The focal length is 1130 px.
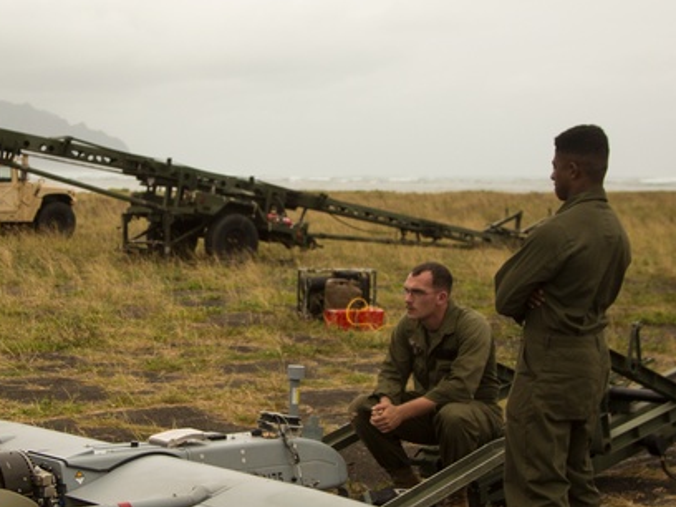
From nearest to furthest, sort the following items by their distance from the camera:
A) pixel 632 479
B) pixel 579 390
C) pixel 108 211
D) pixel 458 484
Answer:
pixel 579 390, pixel 458 484, pixel 632 479, pixel 108 211

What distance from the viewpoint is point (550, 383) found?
5017 mm

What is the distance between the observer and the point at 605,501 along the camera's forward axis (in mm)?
7354

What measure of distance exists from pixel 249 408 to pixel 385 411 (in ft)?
9.94

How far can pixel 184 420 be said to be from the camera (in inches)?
346

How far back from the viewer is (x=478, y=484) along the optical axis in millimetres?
6476

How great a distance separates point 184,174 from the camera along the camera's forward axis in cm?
2047

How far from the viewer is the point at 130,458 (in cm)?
507

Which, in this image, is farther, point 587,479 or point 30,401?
point 30,401

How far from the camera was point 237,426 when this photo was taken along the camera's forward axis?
8.61 meters

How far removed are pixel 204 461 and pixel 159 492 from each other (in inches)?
23.1

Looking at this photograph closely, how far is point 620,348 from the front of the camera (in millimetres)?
12716

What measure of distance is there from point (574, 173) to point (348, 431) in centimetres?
250

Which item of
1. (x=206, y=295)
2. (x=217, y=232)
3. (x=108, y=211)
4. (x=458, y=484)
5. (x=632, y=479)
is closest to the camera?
(x=458, y=484)

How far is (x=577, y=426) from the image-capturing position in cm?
514

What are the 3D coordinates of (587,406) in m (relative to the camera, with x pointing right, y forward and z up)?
(1.07, 5.04, -0.67)

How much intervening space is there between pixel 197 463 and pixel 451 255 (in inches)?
750

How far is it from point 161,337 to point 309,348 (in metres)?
1.67

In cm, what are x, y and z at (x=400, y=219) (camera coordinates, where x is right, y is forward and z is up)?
(126, 2388, 70)

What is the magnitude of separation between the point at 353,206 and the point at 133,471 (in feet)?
61.3

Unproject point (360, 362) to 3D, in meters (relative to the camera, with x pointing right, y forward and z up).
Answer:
(0.22, 11.70, -1.12)

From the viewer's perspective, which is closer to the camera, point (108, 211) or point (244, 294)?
point (244, 294)
